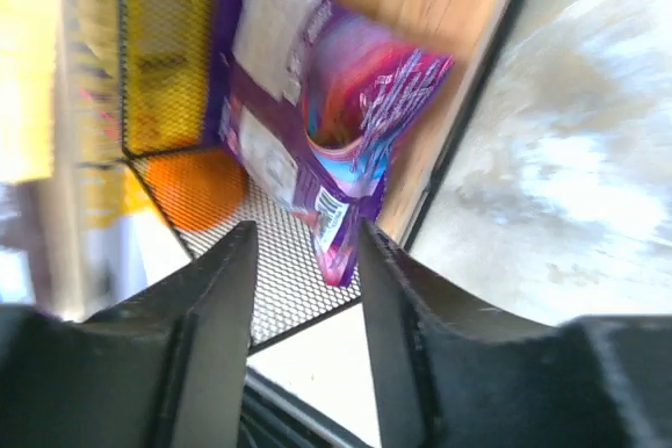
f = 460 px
end effector lateral offset to the purple candy bag at (330, 88) (cm) = 1.0 to the right
hand lateral shift for the orange at (199, 187) (cm) = 7.8 to the left
the orange at (199, 187) depth along approach from fingertips (cm) = 12.1
remaining end effector advance to the purple candy bag at (330, 88) (cm) = 8.0
